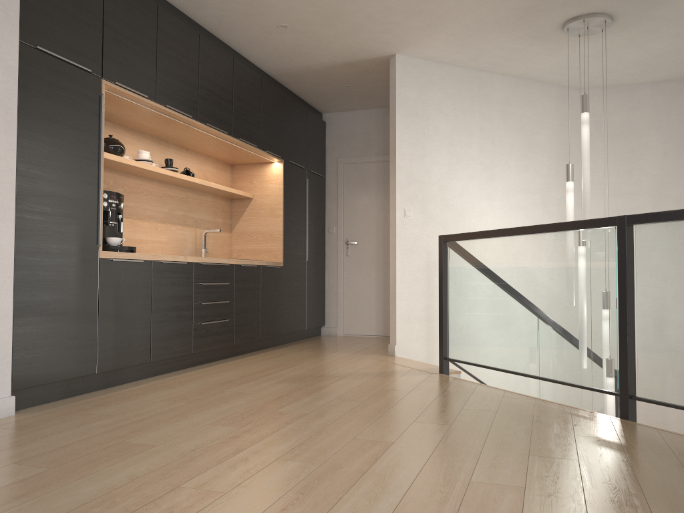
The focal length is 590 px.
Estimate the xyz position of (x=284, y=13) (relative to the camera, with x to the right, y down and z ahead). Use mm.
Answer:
(-440, -1849, 4511)

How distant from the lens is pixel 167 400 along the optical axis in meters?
3.32

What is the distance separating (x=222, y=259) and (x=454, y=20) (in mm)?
2656

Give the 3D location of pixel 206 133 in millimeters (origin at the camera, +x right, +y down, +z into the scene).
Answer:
(-1110, -1011, 4859)

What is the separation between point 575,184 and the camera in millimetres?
6229

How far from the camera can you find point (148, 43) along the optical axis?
4024mm

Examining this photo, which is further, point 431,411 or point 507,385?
point 507,385

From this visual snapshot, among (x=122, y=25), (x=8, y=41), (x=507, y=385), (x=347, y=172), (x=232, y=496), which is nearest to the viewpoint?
(x=232, y=496)

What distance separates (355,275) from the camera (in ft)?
23.1

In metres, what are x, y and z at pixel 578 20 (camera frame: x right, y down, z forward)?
(1.81, -1.81, 4.55)

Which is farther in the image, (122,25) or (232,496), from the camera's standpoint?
(122,25)

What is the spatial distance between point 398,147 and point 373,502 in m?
3.90

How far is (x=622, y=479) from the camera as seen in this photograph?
2035mm

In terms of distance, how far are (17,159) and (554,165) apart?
195 inches

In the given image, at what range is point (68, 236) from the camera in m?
3.33

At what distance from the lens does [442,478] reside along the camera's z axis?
6.68ft

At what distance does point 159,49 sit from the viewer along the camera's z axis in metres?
4.14

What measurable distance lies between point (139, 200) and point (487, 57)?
10.9 feet

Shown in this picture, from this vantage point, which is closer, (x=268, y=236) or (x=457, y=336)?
(x=457, y=336)

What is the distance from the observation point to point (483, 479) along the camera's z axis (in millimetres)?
2033

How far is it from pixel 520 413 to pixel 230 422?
146cm

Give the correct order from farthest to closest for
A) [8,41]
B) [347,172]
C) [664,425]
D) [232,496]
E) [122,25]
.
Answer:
[347,172]
[664,425]
[122,25]
[8,41]
[232,496]

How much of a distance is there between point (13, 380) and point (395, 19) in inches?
142
